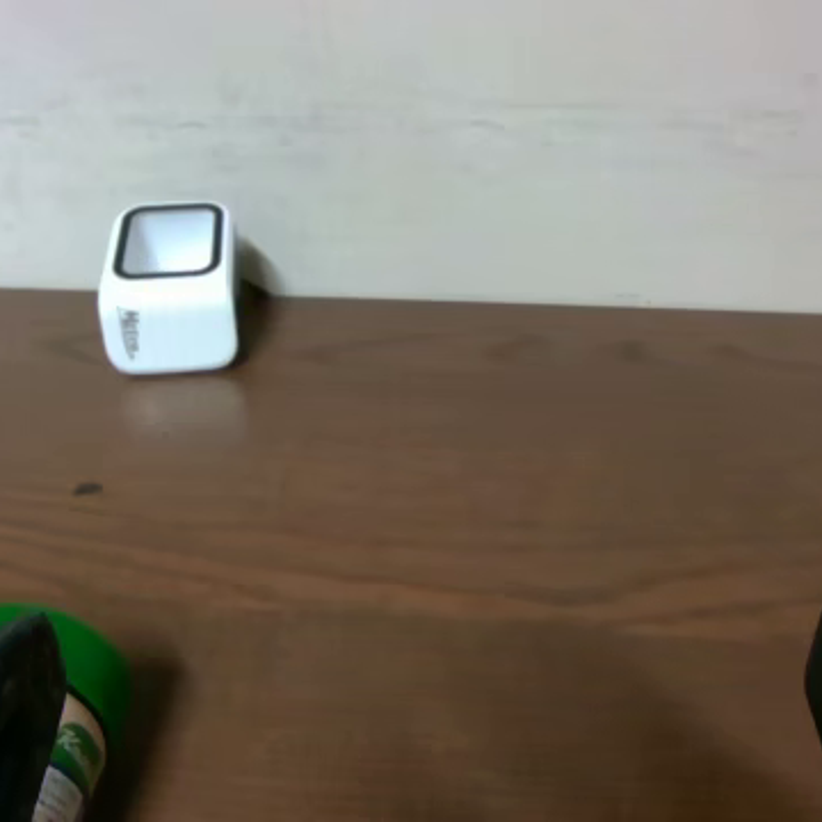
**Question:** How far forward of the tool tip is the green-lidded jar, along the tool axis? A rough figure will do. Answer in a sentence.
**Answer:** In the pointing direction, the distance still to close between the jaws and the green-lidded jar is 11 centimeters.

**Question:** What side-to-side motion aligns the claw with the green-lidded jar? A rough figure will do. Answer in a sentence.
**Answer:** The lateral offset of the green-lidded jar from the gripper fingertips is 11 centimeters to the left.

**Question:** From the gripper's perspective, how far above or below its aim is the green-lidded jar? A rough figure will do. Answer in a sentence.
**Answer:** In the end effector frame, the vertical misalignment between the approach axis and the green-lidded jar is 11 centimeters down.

